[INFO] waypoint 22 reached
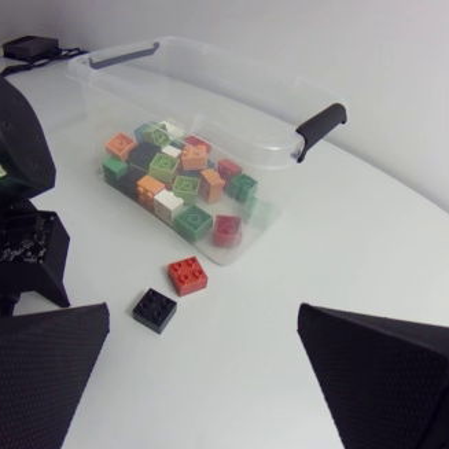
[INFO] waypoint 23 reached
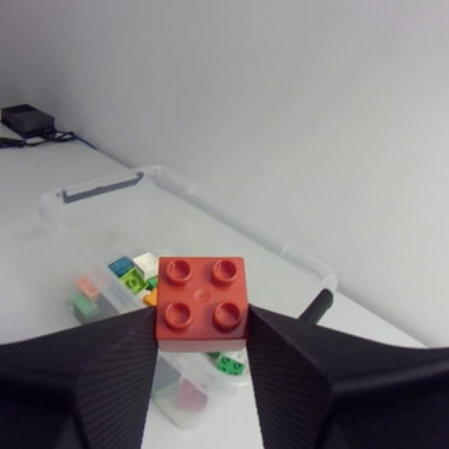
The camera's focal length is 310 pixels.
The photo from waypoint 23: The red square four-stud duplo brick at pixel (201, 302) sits 4.0 in from the camera.
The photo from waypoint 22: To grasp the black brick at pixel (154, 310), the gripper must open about 1.3 in.
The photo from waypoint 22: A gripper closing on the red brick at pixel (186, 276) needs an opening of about 1.5 in.
